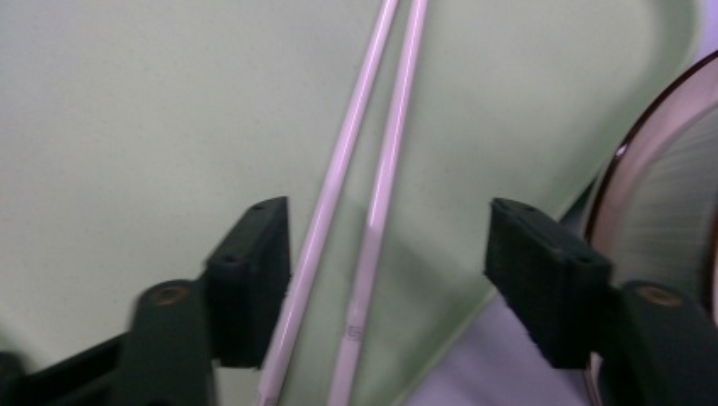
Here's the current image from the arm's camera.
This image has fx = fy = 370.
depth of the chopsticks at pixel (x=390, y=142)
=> approximately 13.1 centimeters
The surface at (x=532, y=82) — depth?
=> approximately 13.1 centimeters
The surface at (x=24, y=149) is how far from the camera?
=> approximately 13.3 centimeters
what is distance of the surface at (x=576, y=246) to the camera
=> approximately 7.5 centimeters
